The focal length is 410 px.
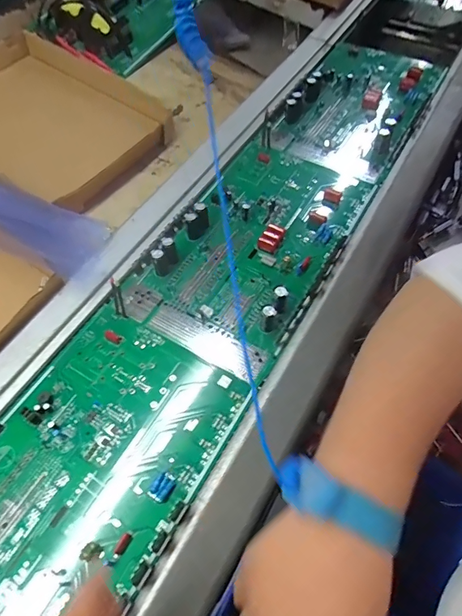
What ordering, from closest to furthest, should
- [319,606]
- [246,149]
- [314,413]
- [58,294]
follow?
[319,606] → [314,413] → [58,294] → [246,149]

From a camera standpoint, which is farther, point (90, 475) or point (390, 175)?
point (390, 175)

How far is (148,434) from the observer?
1.170 ft

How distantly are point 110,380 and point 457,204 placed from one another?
19.52 inches

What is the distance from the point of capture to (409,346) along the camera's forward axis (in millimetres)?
284

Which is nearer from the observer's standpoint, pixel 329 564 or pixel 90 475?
pixel 329 564

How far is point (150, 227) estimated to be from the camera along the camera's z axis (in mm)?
469

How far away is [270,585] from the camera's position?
0.215m

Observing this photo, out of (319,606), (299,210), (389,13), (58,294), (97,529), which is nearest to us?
(319,606)

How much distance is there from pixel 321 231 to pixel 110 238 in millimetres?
239

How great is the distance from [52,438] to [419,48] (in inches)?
37.66

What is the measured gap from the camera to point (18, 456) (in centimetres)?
35.0

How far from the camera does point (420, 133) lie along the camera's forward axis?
1.813 ft

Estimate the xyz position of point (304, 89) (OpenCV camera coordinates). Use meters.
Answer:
(0.109, -0.321, 0.599)

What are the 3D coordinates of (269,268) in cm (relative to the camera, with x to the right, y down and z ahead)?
(4.2, -4.3, 44.7)

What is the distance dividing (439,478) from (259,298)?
0.228 metres

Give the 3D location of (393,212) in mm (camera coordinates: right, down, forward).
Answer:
(188, -111, 472)

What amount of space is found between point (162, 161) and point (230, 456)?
0.408 metres

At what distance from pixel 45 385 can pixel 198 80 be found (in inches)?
21.23

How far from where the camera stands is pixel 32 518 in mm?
324

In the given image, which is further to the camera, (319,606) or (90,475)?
(90,475)

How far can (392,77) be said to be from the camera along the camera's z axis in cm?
63.7

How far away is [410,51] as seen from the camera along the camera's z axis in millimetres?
854
